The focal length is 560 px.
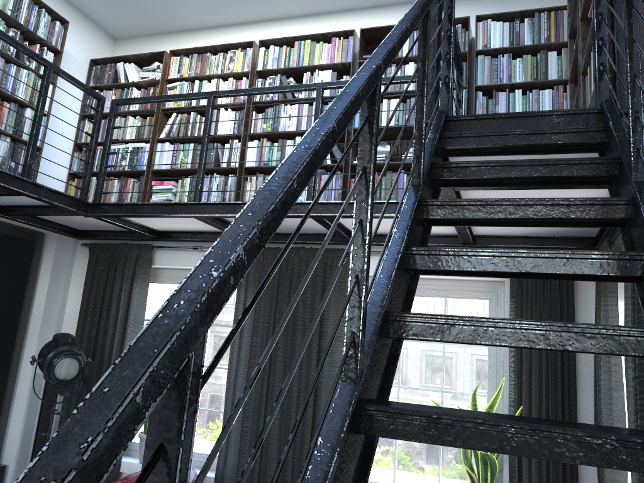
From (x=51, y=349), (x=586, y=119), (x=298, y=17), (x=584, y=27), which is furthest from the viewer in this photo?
(x=298, y=17)

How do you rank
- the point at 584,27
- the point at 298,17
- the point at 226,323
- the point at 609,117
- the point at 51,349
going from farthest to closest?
1. the point at 298,17
2. the point at 226,323
3. the point at 51,349
4. the point at 584,27
5. the point at 609,117

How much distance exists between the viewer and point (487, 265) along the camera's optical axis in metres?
1.32

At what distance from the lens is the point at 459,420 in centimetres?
91

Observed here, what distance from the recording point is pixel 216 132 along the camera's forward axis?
4.74 metres

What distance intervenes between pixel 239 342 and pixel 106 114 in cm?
251

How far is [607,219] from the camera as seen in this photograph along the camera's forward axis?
152 cm

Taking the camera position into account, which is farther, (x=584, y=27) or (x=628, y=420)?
(x=584, y=27)

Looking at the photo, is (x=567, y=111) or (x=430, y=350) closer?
(x=567, y=111)

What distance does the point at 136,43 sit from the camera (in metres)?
5.63

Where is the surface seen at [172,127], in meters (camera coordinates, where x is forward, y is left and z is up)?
(4.89, 1.32, 0.80)

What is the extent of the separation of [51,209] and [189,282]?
165 inches

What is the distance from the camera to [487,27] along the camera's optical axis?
4.15 m

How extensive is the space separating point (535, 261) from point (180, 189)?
12.6 ft

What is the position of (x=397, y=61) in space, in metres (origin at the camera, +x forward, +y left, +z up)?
(4.37, -0.59, 1.23)

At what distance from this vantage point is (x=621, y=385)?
301cm

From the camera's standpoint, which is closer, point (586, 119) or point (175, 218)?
point (586, 119)

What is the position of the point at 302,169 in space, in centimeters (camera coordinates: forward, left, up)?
(70, 3, 6)

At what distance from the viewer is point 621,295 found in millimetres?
3372

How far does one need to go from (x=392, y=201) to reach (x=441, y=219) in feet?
5.49

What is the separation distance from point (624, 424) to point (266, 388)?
93.3 inches

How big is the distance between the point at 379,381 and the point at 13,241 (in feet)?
14.7

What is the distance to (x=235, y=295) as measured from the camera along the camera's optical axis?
4752mm
